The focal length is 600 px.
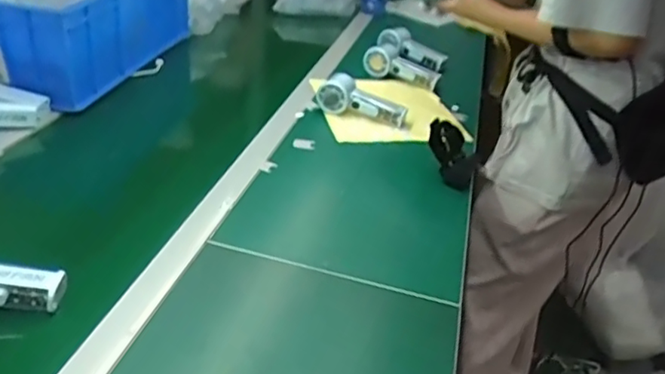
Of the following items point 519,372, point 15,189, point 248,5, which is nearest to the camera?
point 15,189

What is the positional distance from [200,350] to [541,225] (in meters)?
0.627

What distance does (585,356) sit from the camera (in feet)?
5.341

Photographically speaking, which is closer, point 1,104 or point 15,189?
point 1,104

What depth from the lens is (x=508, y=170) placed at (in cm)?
100.8

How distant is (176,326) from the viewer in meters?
0.577

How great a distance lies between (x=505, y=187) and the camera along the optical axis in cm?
97.3

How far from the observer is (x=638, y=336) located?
1.596m

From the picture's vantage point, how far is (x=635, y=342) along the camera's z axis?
1600mm

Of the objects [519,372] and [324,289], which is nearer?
[324,289]

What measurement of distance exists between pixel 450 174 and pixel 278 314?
432mm

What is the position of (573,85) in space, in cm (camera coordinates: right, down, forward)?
(36.0, -15.2, 89.3)

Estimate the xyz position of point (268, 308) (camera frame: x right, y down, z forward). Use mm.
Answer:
(-65, 122, 599)

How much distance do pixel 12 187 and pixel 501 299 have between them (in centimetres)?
91.9

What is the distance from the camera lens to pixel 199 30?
4.826 ft

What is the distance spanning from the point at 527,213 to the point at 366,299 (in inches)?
18.08

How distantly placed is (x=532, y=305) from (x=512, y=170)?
315mm

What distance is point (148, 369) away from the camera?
537 mm

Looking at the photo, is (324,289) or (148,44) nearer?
(324,289)

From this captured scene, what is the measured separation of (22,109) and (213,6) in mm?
742

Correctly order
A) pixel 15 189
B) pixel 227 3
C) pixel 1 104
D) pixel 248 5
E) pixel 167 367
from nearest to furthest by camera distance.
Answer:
pixel 167 367, pixel 1 104, pixel 15 189, pixel 227 3, pixel 248 5

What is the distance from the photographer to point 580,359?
5.329 feet

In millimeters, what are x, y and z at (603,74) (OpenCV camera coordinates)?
(424, -176, 934)
